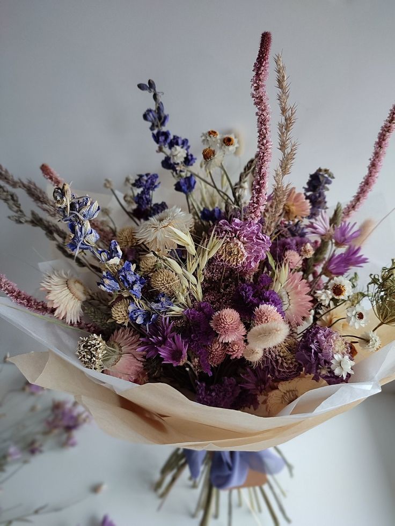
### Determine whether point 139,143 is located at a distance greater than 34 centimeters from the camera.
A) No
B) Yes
B) Yes

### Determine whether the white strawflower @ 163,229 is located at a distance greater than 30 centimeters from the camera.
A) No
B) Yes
B) Yes

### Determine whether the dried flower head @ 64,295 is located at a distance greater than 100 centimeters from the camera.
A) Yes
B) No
B) No

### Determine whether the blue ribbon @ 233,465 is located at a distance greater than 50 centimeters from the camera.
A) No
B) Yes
B) Yes

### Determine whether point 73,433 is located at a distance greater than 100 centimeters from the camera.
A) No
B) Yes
A) No

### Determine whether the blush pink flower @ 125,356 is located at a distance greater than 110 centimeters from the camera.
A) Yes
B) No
B) No

